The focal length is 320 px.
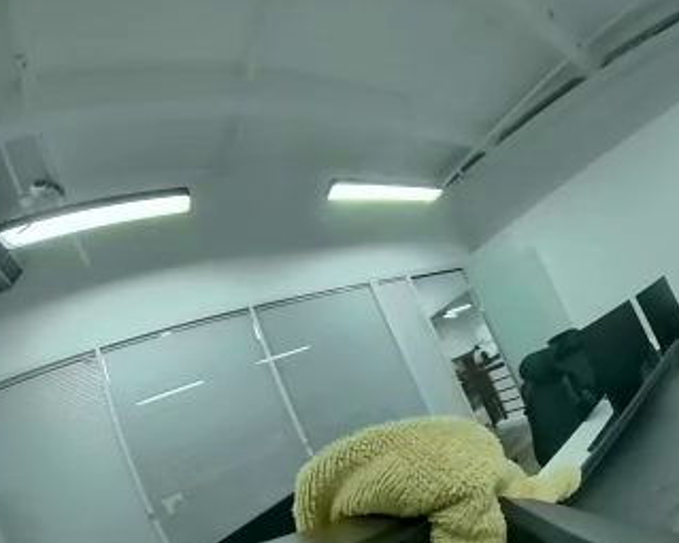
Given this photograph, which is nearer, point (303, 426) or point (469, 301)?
point (303, 426)

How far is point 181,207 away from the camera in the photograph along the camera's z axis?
210.3cm

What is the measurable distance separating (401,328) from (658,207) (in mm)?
2813

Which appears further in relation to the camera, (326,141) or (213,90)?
(326,141)

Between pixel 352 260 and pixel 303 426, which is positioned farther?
pixel 352 260

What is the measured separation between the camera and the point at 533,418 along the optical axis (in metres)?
1.417

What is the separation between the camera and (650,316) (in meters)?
0.999

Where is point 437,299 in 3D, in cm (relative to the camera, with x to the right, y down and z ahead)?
(107.7, 29.0, 349.8)

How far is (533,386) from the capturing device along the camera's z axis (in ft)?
4.725

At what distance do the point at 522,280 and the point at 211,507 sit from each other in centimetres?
365.1

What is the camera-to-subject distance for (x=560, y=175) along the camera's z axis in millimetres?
2962

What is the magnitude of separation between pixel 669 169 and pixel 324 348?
3.577m

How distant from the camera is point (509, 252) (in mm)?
3452

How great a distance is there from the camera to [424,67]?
2.611 meters

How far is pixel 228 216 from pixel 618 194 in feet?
12.057

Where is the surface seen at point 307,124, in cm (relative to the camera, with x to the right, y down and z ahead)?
(-32.0, -128.1, 291.8)

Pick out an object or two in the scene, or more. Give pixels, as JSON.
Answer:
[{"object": "cloth", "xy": [448, 520]}]

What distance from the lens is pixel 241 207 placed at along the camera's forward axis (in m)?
3.130
